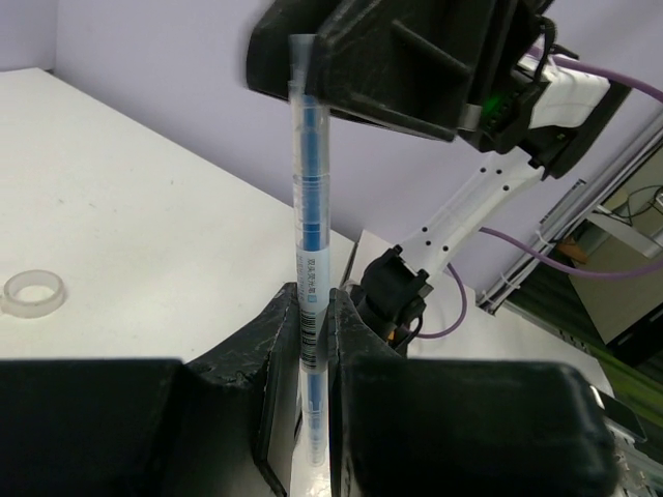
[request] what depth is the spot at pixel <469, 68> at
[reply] Close to 13.9 cm.
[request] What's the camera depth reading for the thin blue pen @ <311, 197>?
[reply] The depth is 10.6 cm.
